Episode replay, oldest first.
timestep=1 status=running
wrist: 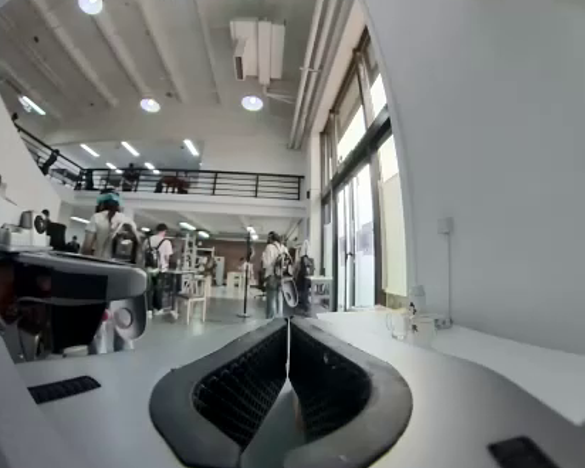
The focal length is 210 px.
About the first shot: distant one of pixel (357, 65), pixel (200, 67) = pixel (200, 67)
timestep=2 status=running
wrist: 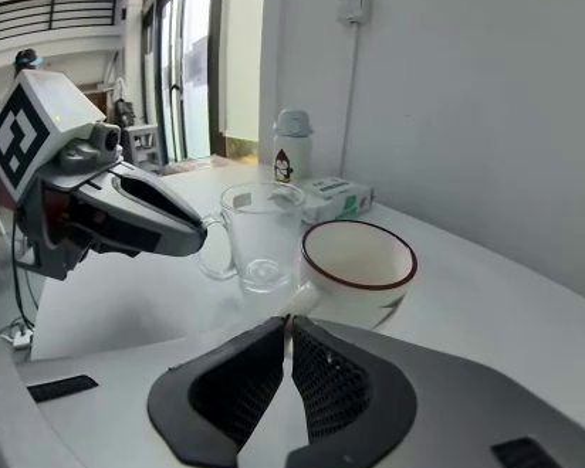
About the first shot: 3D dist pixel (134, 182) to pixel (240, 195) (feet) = 10.8
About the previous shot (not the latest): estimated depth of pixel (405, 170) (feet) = 4.7
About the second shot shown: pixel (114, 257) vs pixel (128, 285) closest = pixel (128, 285)
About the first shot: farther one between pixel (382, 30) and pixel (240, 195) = pixel (240, 195)
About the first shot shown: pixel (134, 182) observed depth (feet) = 17.4
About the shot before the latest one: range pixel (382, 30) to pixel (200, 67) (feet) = 14.1
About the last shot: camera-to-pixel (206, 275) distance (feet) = 0.8
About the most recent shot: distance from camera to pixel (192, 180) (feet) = 1.8
